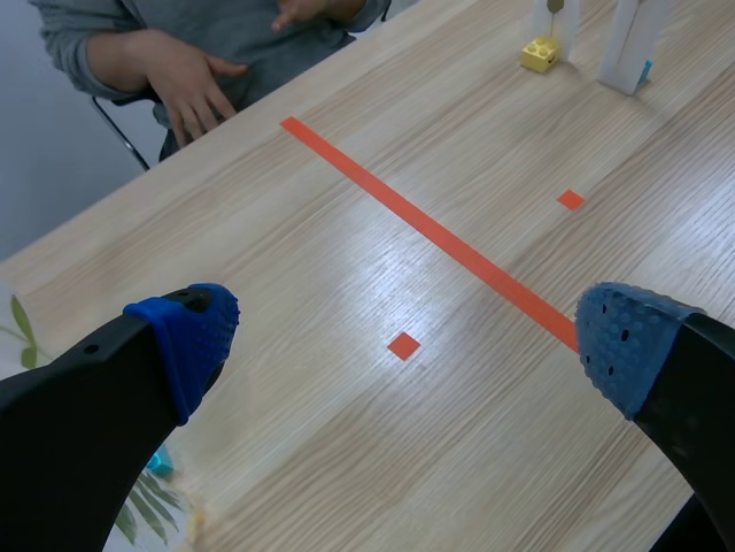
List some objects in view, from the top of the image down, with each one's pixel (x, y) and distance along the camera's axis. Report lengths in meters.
white upright panel: [637, 24]; 0.439 m
white upright panel: [563, 25]; 0.517 m
yellow toy block: [542, 53]; 0.522 m
orange tape square: [570, 199]; 0.429 m
orange tape strip: [531, 304]; 0.379 m
orange tape square: [404, 345]; 0.378 m
teal plastic block: [161, 464]; 0.337 m

